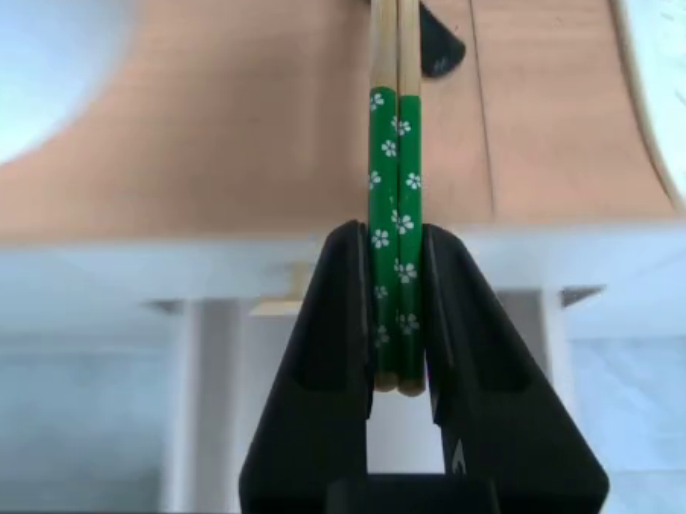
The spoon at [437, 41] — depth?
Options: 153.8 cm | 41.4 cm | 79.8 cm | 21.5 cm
21.5 cm
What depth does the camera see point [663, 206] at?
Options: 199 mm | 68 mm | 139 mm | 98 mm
199 mm
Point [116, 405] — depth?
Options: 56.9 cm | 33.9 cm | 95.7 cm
95.7 cm
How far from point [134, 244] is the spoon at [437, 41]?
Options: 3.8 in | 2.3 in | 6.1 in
6.1 in
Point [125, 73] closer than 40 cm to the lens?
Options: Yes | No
Yes
